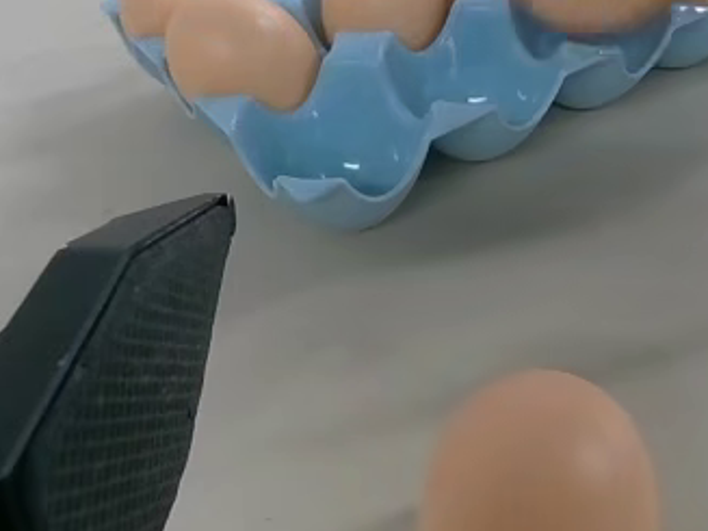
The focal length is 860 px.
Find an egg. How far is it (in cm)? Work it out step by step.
Position in the image: (542, 497)
Endpoints: (418, 524), (659, 524)
Size in the image = 659 − 418 = 241 px
Actual size ≈ 3.8 cm
Distance = focal length × actual size ÷ size in the image = 860 × 3.8 ÷ 241 = 13.6 cm
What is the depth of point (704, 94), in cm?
27.5
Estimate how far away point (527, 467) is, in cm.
13.0
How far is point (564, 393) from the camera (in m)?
0.14
